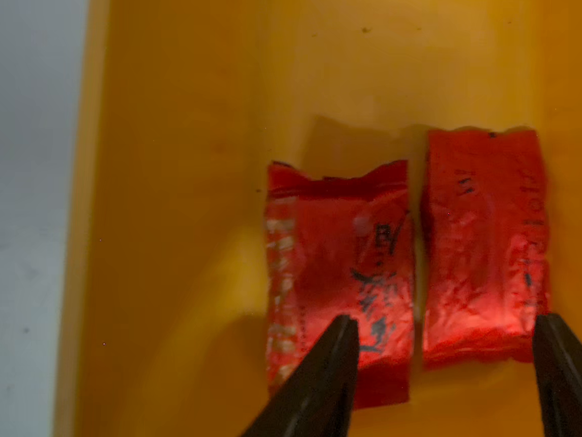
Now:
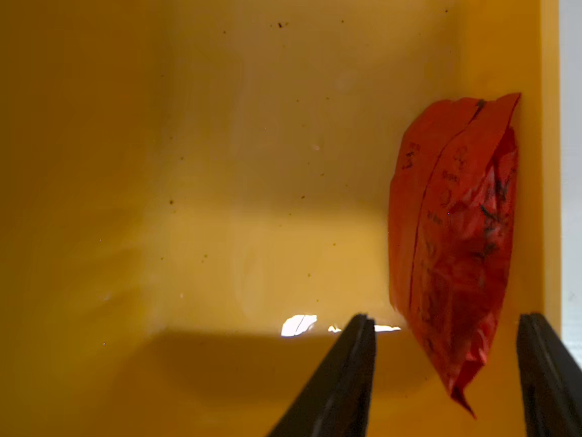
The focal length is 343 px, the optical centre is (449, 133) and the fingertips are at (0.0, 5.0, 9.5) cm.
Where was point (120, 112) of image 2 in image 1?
[222, 101]
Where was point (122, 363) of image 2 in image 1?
[211, 341]
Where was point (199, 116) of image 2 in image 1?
[287, 110]
